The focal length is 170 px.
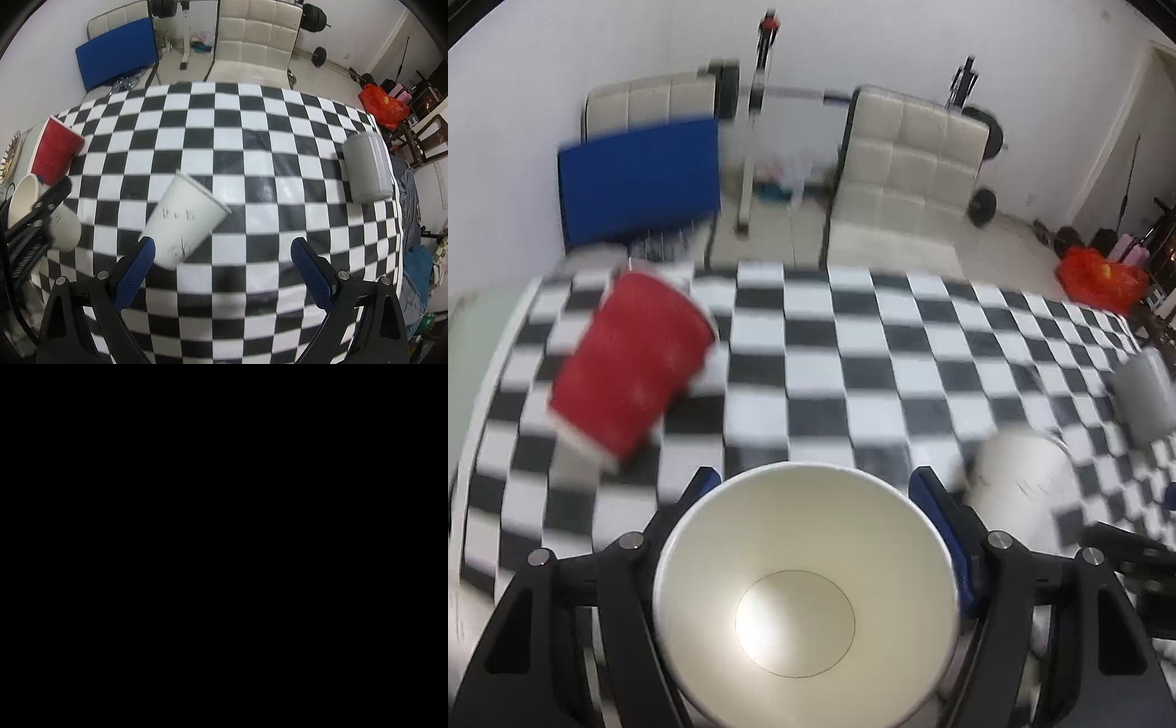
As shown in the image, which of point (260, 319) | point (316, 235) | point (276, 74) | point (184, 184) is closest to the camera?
point (184, 184)

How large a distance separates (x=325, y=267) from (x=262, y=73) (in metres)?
0.922

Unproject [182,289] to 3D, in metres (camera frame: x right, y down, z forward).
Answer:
(-0.051, 0.126, 0.189)

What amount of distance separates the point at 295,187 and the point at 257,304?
0.565 ft

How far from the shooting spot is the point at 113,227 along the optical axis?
0.204 meters

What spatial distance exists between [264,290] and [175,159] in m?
0.218

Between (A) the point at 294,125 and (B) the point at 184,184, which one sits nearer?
(B) the point at 184,184

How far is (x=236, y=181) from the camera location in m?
0.233

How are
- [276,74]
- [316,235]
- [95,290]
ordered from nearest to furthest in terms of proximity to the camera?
[95,290]
[316,235]
[276,74]

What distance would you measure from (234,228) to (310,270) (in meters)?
0.140

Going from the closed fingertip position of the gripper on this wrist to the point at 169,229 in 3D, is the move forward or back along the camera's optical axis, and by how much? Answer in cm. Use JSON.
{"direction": "forward", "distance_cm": 2.3}

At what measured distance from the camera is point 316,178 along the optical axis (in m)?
0.242

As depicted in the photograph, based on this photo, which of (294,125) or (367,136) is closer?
(367,136)

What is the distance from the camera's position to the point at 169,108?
262 mm

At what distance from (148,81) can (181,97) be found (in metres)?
0.653

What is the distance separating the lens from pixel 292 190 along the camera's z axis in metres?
0.234

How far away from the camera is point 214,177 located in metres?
0.232

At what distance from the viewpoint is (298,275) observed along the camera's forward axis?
0.661 ft

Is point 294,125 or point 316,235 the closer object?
point 316,235

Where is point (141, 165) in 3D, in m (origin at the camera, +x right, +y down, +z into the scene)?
(-0.117, -0.036, 0.231)

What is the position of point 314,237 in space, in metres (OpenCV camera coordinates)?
(0.131, 0.068, 0.217)

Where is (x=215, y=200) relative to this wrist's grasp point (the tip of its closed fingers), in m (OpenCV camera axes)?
(-0.007, -0.028, 0.027)

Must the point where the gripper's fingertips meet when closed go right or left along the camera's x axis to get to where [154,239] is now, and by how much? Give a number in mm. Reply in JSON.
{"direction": "left", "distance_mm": 66}

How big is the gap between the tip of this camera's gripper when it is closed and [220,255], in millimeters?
88

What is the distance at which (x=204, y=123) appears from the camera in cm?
25.6

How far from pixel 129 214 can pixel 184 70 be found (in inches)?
61.25

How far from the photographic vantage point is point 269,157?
0.246 metres
